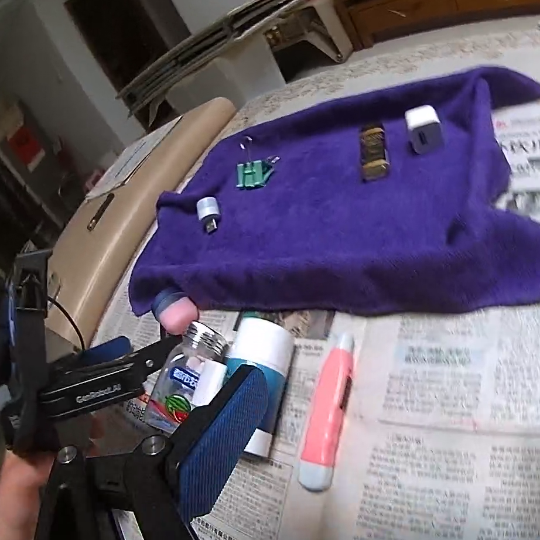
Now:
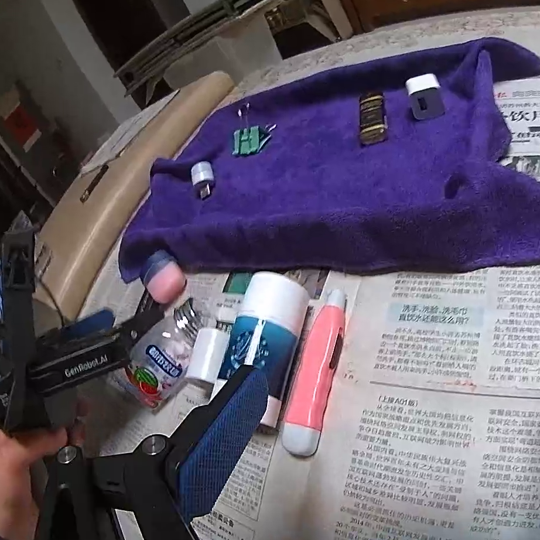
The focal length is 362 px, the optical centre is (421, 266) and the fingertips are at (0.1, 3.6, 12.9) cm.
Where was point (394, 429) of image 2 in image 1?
[402, 465]
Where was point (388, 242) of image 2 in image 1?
[392, 286]
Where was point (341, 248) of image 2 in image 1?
[347, 291]
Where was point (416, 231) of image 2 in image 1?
[419, 276]
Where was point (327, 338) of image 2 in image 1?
[336, 379]
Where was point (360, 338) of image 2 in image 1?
[368, 379]
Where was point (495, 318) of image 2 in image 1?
[496, 359]
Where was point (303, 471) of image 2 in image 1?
[318, 505]
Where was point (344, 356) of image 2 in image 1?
[354, 397]
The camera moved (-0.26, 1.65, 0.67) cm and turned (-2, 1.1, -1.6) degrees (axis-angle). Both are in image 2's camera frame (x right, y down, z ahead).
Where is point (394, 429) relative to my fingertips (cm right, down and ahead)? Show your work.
In image 1: (402, 465)
Lens distortion: too large to triangulate
Depth by eye ≈ 15.0 cm
Right of the camera ≈ -1.2 cm
Down from the camera ≈ 7.3 cm
Offset = (right, down, depth) - fingertips = (-1.2, 7.3, 15.0) - (0.1, 3.6, 12.9) = (-1.3, 3.7, 2.1) cm
Between the fingers? no
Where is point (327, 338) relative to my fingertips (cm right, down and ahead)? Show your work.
In image 1: (336, 379)
Lens distortion: too large to triangulate
Depth by eye ≈ 17.4 cm
Right of the camera ≈ -4.7 cm
Down from the camera ≈ 3.6 cm
Offset = (right, down, depth) - fingertips = (-4.7, 3.6, 17.4) - (0.1, 3.6, 12.9) = (-4.8, 0.0, 4.5) cm
Between the fingers? no
